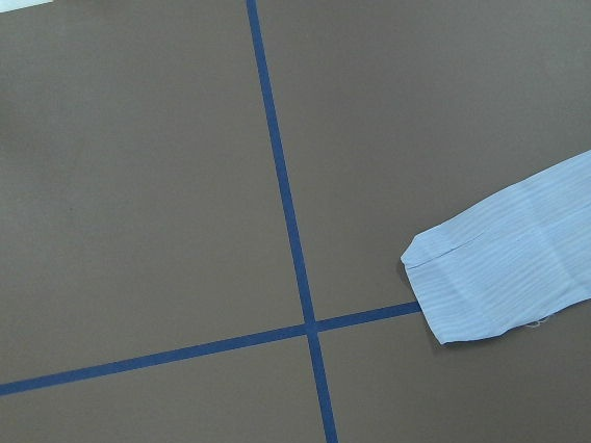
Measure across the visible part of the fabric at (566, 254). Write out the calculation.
True size ≈ 12.4 cm
Edges: (528, 178), (588, 297)
Apparent size = √((588 − 528)² + (297 − 178)²) = 133 px
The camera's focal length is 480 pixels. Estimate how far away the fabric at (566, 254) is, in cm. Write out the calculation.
Depth = focal length × true size ÷ apparent size = 480 × 12.4 ÷ 133 = 44.8 cm
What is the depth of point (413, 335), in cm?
44.0
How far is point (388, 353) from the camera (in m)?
0.44
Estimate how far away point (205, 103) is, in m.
0.49
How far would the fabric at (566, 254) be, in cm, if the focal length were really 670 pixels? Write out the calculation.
Depth = focal length × true size ÷ apparent size = 670 × 12.4 ÷ 133 = 62.5 cm
